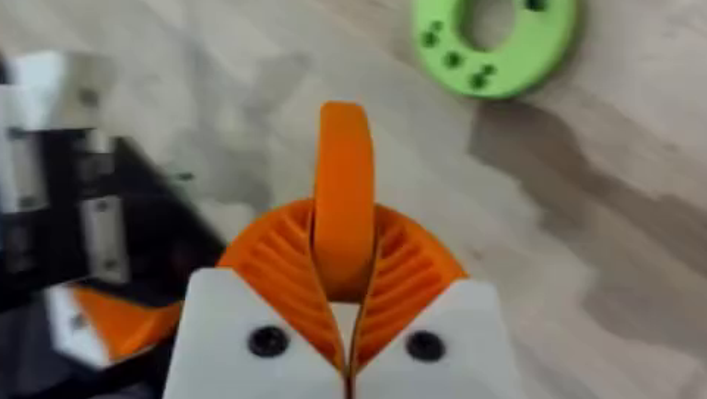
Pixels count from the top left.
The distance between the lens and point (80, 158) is 33.4 cm.
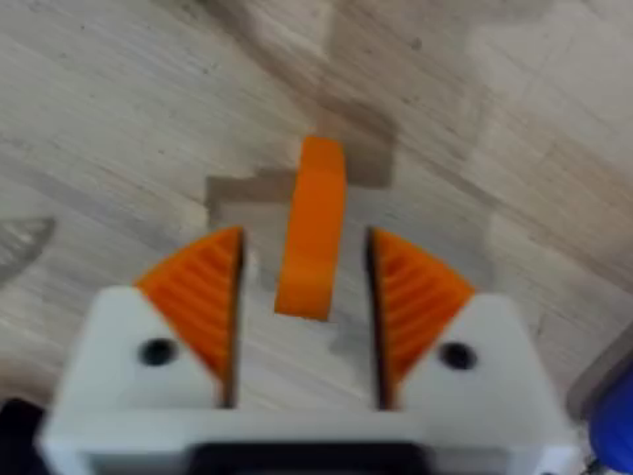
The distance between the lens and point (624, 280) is 27.1 cm.
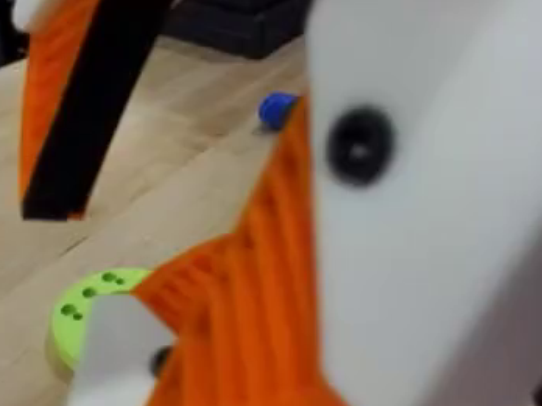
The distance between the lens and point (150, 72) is 72.7 cm.
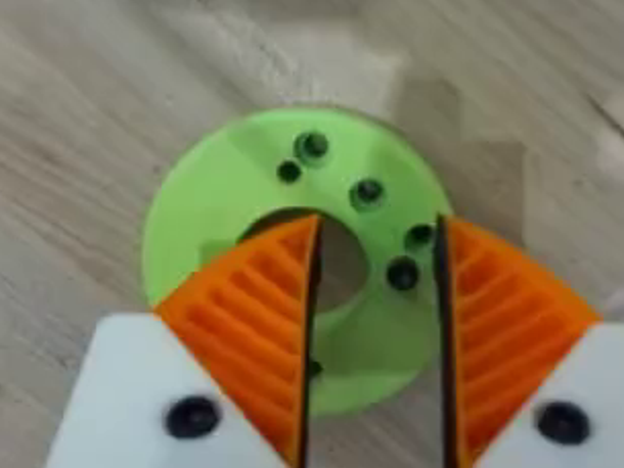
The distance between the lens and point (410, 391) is 23.4 cm.
